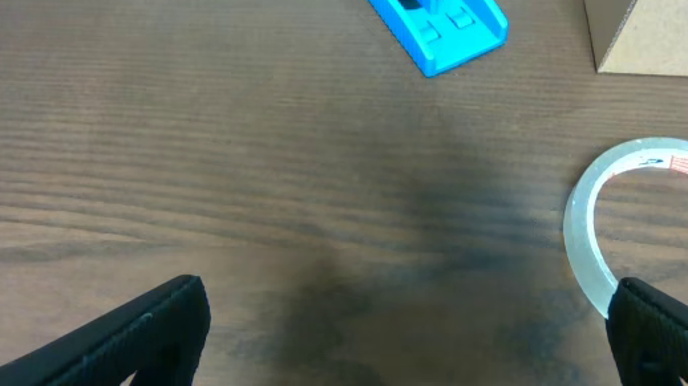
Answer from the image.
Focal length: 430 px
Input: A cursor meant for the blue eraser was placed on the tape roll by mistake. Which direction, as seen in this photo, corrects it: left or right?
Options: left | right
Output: left
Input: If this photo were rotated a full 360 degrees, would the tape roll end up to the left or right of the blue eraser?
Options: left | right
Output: right
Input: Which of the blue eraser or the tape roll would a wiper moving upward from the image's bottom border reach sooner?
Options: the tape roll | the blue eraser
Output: the tape roll
